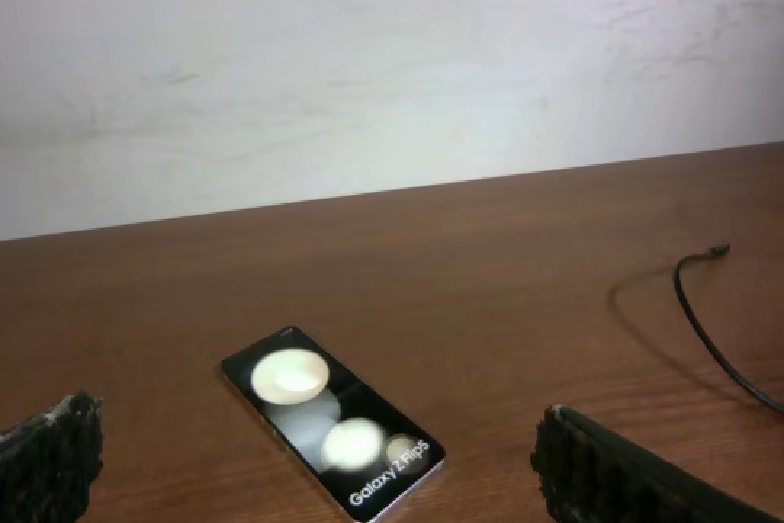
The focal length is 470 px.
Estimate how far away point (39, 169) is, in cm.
56.0
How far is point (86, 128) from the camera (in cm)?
54.7
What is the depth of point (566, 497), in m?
0.090
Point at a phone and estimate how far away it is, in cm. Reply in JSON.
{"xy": [370, 455], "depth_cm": 28.4}
